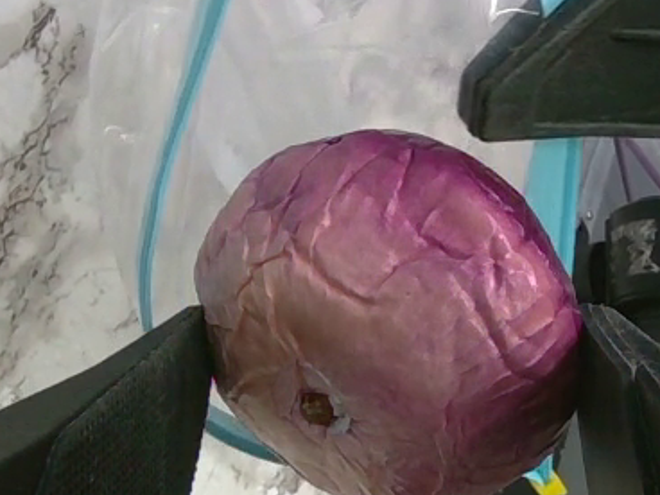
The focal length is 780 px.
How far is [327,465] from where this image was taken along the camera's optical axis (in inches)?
5.27

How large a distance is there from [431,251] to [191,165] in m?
0.29

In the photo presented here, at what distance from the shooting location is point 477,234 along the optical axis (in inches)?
4.72

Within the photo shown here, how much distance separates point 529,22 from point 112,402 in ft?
0.38

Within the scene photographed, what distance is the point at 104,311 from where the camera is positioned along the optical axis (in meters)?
0.35

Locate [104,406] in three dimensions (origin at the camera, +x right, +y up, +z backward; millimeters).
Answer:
(-27, -19, -100)

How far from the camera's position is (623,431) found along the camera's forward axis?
0.331 feet

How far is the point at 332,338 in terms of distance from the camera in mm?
121

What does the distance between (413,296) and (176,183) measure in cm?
28.7

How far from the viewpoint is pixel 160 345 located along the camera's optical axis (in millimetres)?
123

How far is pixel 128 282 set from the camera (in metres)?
0.36

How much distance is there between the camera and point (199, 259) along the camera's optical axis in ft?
0.46

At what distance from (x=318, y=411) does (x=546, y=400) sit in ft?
0.12

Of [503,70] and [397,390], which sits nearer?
[397,390]

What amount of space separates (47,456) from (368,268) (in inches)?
2.07

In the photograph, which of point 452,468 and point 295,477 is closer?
point 452,468

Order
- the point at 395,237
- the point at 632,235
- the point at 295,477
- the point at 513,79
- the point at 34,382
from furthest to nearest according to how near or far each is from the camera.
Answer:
the point at 632,235 → the point at 295,477 → the point at 34,382 → the point at 513,79 → the point at 395,237

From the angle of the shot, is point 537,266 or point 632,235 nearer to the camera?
point 537,266

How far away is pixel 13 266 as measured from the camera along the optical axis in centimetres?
32.9

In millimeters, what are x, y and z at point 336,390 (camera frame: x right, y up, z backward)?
(1, -22, -123)

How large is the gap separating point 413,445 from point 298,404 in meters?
0.02

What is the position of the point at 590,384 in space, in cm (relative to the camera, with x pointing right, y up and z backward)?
(4.2, -2.2, -12.1)

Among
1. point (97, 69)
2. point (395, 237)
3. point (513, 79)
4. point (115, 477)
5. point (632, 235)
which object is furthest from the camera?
point (632, 235)
